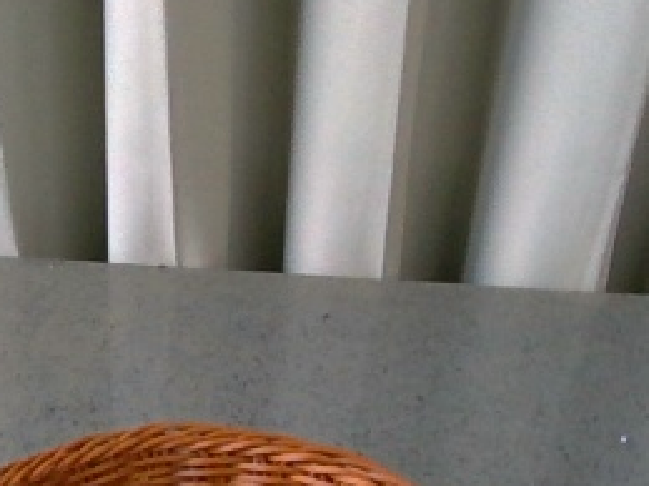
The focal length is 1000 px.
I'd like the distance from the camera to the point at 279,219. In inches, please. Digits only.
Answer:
29.1
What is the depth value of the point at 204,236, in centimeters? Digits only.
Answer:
70.4
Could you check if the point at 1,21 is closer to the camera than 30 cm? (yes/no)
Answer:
No
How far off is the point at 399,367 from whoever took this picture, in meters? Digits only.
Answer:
0.612
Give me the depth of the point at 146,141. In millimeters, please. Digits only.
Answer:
658
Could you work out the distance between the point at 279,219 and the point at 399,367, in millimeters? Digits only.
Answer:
174
